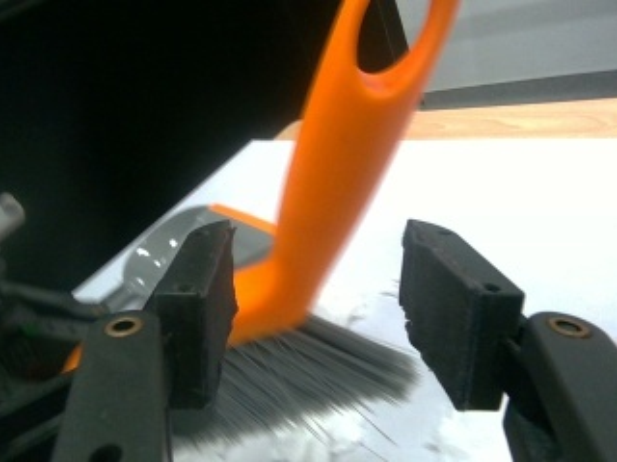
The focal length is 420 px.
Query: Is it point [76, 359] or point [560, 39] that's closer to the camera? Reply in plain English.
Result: Of point [76, 359] and point [560, 39], the lower depth value goes to point [76, 359].
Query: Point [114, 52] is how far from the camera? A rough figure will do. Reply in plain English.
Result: Seen from the camera, point [114, 52] lies at a depth of 84 cm.
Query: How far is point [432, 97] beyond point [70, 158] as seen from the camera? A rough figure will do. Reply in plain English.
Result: Along the viewing axis, point [432, 97] lies beyond point [70, 158] by 109 cm.
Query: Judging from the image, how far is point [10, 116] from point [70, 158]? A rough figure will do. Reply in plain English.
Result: The vector from point [10, 116] to point [70, 158] has a length of 12 cm.
